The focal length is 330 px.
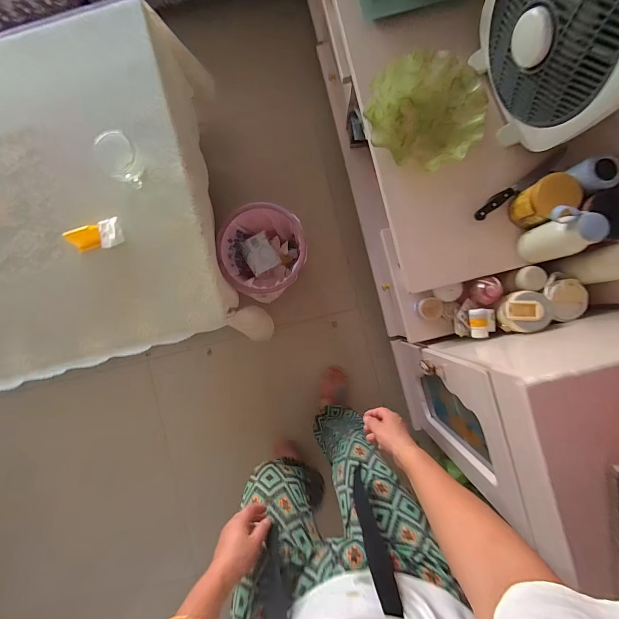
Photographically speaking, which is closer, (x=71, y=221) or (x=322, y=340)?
(x=71, y=221)

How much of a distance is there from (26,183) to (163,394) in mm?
778

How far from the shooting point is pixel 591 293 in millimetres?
685

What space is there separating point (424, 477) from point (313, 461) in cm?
89.2

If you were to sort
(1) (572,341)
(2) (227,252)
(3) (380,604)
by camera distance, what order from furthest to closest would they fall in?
(2) (227,252) > (1) (572,341) > (3) (380,604)

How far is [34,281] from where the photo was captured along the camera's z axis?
0.757 metres

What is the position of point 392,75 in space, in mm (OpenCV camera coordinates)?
(168, -474, 659)

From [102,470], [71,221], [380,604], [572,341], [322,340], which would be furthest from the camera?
[102,470]

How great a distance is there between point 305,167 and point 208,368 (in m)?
0.831

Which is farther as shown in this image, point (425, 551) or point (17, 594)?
point (17, 594)

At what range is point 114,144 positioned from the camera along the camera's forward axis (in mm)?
683

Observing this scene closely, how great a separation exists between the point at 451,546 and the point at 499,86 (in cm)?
76.8

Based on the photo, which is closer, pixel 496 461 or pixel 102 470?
pixel 496 461

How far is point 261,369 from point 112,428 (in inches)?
34.42

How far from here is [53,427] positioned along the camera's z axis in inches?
57.56

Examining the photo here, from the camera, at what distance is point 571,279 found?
2.150 feet

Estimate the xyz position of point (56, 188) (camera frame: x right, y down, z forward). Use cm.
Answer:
(-58.2, -27.8, 75.1)

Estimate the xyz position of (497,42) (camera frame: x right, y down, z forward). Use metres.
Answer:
(0.338, -0.480, 0.587)

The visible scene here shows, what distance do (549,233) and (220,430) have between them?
120.0cm

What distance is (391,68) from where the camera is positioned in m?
0.653

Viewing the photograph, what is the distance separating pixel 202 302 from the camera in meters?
0.751

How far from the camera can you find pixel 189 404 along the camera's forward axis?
1.242 m

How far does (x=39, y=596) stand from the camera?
138.8cm
